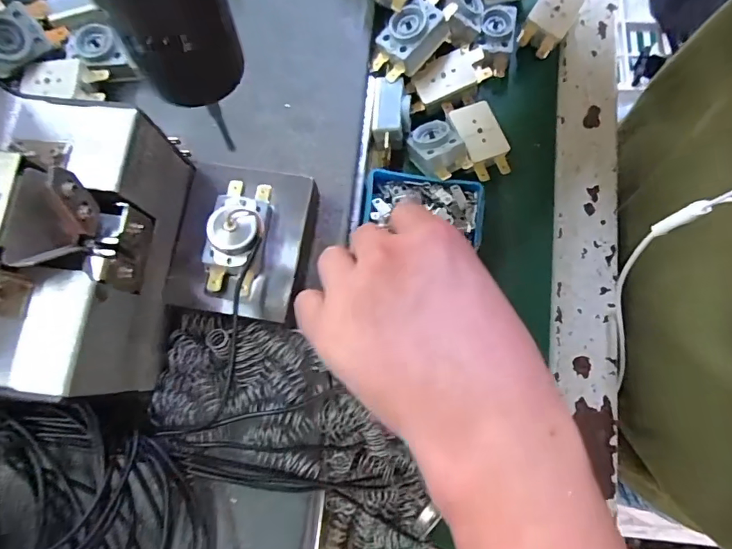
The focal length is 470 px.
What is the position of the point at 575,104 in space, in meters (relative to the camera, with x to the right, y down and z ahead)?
(0.143, -0.116, 0.320)

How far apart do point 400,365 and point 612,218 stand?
20.8 centimetres

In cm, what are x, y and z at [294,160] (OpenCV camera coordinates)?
(-4.3, -6.9, 28.5)

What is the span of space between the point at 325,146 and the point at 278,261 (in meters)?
0.084

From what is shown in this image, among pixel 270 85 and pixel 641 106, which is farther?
pixel 641 106

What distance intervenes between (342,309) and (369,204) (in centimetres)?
11.3

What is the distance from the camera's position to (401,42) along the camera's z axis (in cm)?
28.4

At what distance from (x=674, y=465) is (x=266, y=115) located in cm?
32.7

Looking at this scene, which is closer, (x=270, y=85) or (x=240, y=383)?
(x=240, y=383)

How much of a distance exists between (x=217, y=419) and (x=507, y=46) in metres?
0.294

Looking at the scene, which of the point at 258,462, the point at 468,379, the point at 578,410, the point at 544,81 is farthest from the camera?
the point at 544,81

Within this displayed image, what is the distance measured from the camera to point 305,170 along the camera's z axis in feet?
0.933

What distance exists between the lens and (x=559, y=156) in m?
0.315

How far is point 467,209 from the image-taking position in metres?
0.285

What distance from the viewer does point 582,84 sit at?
32.2cm

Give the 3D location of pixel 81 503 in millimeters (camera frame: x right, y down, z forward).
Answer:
(-145, 116, 239)

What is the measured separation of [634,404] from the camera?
30.7 centimetres

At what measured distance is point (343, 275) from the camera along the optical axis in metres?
0.207

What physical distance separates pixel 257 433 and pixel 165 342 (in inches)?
2.71

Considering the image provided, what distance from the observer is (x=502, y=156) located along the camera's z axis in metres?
0.296

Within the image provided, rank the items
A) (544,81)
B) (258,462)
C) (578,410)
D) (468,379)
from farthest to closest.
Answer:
1. (544,81)
2. (578,410)
3. (258,462)
4. (468,379)

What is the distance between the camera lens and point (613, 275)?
0.968 ft

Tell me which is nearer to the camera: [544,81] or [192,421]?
[192,421]
